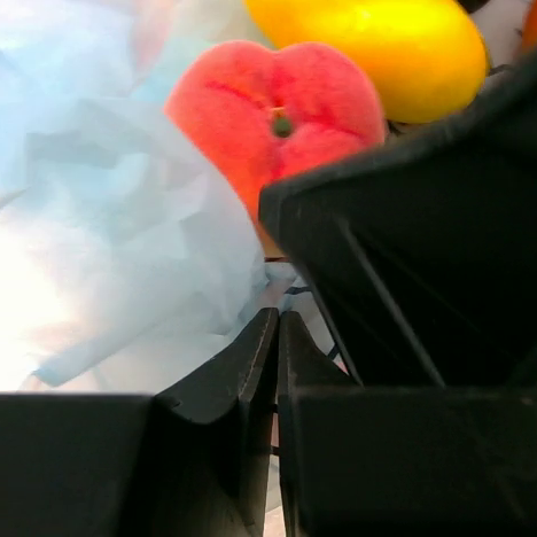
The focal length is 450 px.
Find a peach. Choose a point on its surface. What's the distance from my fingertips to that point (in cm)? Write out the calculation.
Where the fingertips would meet: at (280, 320), depth ≈ 14.9 cm
Peach: at (267, 113), depth ≈ 16.5 cm
Ahead = object depth - fingertip depth = 16.5 - 14.9 = 1.6 cm
Right of the fingertips ≈ -0.5 cm
Down from the fingertips ≈ -7.4 cm
Distance = √(ahead² + right² + down²) = √(1.6² + (-0.5)² + (-7.4)²) = 7.6 cm
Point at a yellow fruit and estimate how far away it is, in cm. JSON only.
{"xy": [376, 32], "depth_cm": 19.0}
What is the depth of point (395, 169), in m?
0.077
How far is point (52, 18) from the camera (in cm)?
19.4
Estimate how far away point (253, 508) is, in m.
0.071
